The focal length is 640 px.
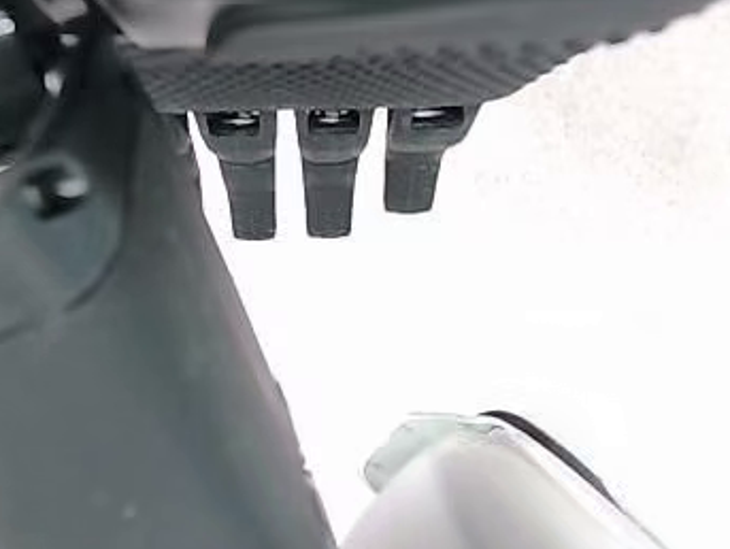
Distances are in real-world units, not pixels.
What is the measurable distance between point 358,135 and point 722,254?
0.43 meters

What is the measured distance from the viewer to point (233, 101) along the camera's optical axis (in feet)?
0.28

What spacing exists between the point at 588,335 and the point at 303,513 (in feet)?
1.44

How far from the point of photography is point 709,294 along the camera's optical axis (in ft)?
1.58

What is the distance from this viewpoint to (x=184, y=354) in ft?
0.20

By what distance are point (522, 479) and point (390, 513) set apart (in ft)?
0.11

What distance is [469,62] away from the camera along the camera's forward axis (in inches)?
3.05

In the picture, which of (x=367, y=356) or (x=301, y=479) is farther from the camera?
(x=367, y=356)

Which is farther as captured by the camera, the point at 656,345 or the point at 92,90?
the point at 656,345

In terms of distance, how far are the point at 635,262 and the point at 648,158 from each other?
0.245 ft

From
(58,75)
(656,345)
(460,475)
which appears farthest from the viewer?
(656,345)

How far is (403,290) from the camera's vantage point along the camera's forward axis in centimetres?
51.9

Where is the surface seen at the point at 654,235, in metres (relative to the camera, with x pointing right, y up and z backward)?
(0.198, 0.027, -0.492)

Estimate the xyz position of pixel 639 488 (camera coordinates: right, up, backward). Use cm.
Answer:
(18.3, -14.6, -47.1)

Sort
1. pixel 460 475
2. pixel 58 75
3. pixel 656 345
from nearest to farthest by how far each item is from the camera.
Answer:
pixel 58 75
pixel 460 475
pixel 656 345

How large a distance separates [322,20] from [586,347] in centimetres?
46.4

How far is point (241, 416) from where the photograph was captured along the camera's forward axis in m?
0.07

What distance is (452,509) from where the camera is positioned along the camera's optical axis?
152 mm

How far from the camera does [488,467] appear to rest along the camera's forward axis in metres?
0.17

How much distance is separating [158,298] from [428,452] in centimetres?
14.4

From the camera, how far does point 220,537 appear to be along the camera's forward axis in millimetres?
72

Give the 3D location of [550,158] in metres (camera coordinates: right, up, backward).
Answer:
(0.134, 0.086, -0.511)

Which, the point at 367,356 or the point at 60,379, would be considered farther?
the point at 367,356
